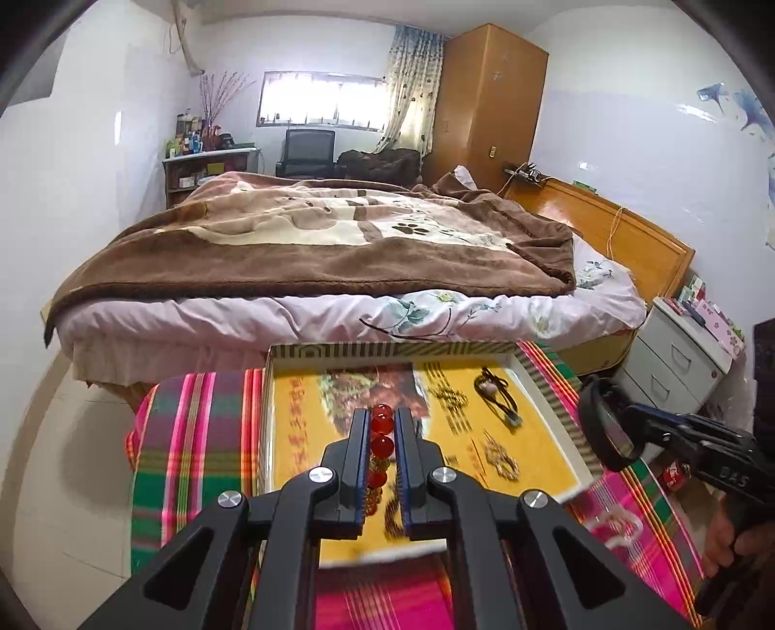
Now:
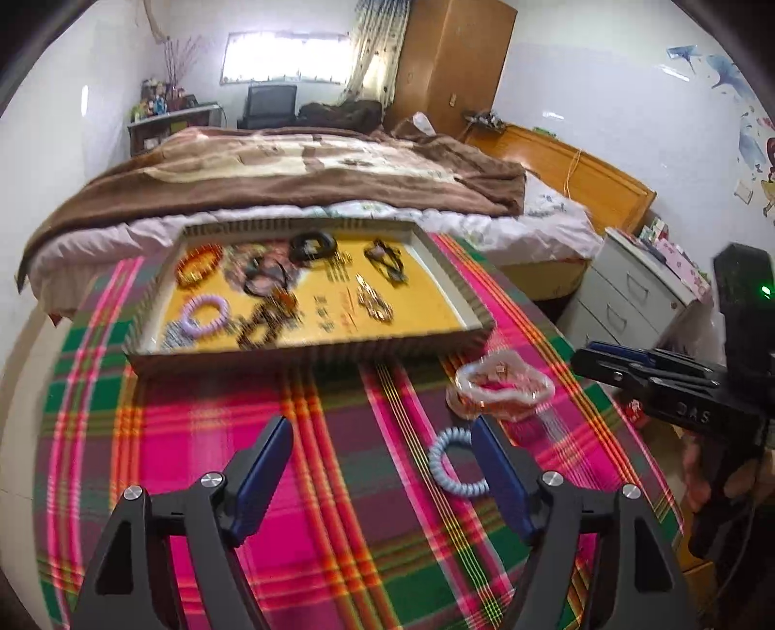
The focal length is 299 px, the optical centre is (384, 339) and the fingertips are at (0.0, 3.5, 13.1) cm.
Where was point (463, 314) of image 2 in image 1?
[574, 462]
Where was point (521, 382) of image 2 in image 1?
[621, 526]
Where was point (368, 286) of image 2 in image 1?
[491, 438]
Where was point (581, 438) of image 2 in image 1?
[650, 552]
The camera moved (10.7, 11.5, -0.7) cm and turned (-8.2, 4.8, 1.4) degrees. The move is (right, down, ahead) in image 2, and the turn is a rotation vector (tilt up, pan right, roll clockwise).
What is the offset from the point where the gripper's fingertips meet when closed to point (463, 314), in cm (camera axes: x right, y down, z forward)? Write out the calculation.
Match in image 1: (574, 462)
Lens distortion: too large to triangulate
Depth ~ 31.4 cm
Right of the camera ~ 8.6 cm
Down from the camera ~ -2.7 cm
From the fingertips = (right, down, depth) - fingertips = (8.6, -2.7, 31.4) - (0.0, 3.5, 13.1) = (8.6, -6.2, 18.3) cm
Would closing now pinch that exact spot? no
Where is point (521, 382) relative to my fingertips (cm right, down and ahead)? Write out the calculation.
Match in image 1: (621, 526)
Lens distortion: too large to triangulate
Depth ~ 22.8 cm
Right of the camera ~ 11.4 cm
Down from the camera ~ 3.6 cm
From the fingertips = (right, down, depth) - fingertips = (11.4, 3.6, 22.8) - (0.0, 3.5, 13.1) = (11.4, 0.1, 9.7) cm
Would closing now pinch that exact spot? no
